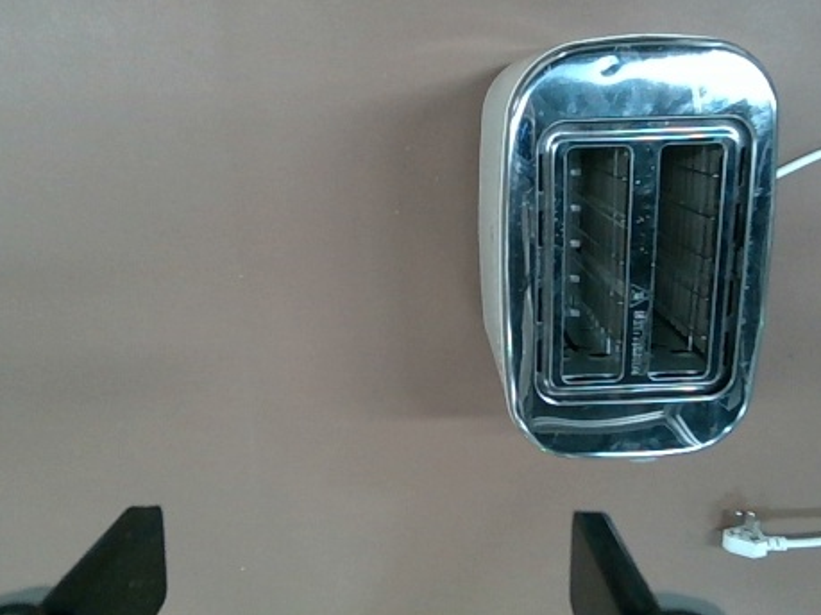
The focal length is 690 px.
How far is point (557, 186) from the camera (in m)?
0.384
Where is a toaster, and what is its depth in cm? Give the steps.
Location: (639, 245)
Edges: (627, 36), (627, 456)
Size in the image = 456 − 36 = 420 px
Real size ≈ 24.7 cm
Depth = focal length × real size ÷ size in the image = 690 × 24.7 ÷ 420 = 40.6 cm
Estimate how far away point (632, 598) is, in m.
0.114
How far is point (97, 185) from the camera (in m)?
0.559
